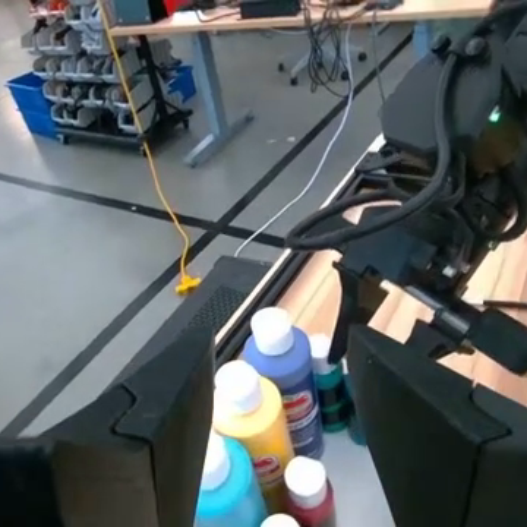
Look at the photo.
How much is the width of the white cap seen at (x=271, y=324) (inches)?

Somewhere near 1.1 in.

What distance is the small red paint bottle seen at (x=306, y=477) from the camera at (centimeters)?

The depth is 30.5 cm.

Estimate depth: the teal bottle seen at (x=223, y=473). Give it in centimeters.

It's 26.2 cm away.

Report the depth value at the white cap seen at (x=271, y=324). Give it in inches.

Maybe 12.8 in.

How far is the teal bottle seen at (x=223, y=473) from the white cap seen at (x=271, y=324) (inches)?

About 4.0 in apart.

